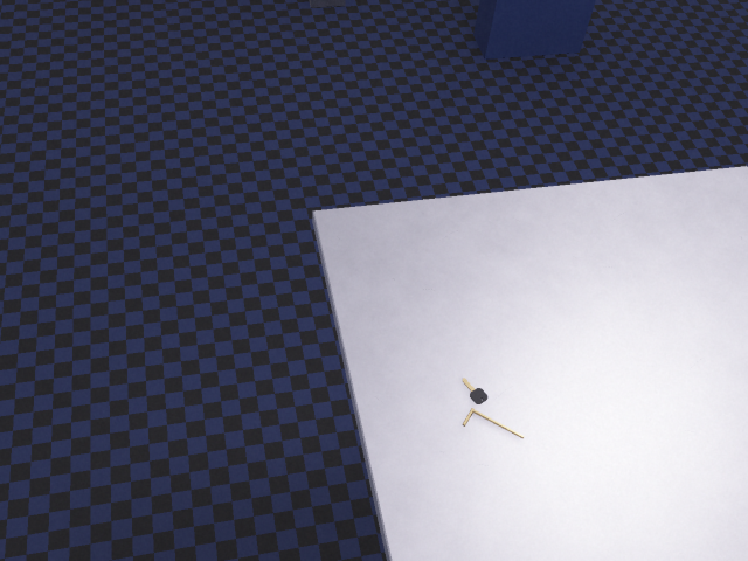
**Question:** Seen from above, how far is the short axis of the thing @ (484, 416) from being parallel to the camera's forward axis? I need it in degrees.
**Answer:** 30

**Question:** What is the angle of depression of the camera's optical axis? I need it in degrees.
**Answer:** 51

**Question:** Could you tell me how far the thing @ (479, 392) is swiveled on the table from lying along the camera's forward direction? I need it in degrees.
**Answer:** 40

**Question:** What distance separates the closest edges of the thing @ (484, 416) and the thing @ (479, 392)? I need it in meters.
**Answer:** 0.011

